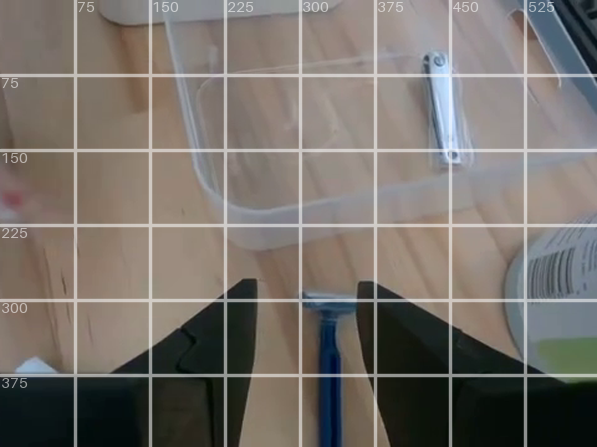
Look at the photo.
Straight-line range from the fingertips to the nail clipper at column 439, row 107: 20.8 cm.
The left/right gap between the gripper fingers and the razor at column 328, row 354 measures 1.5 cm to the right.
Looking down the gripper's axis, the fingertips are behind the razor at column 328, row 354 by 8.0 cm.
